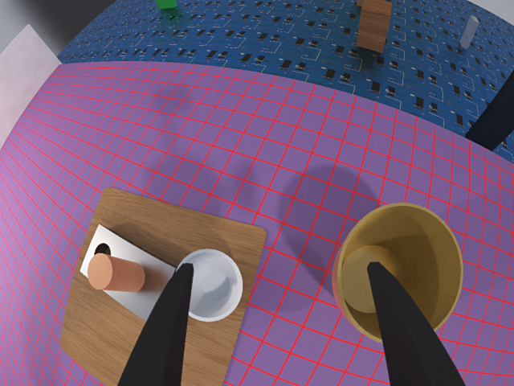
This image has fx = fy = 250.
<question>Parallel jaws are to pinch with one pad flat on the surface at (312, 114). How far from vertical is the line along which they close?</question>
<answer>0°</answer>
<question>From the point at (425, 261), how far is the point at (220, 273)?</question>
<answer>257 millimeters</answer>
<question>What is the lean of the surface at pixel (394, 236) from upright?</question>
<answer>14°</answer>
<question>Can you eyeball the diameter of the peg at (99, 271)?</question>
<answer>44 millimeters</answer>
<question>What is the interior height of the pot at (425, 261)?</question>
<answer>108 millimeters</answer>
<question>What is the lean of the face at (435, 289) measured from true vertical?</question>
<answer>6°</answer>
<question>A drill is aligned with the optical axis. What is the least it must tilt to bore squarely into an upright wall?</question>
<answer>66°</answer>
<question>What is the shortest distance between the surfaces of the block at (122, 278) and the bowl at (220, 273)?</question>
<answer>14 millimeters</answer>
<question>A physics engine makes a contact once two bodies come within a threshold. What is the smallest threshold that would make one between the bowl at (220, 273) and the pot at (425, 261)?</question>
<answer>99 millimeters</answer>
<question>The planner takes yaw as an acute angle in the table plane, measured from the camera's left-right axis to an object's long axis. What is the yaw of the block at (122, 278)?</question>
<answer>22°</answer>
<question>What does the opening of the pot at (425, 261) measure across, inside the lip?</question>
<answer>123 millimeters</answer>
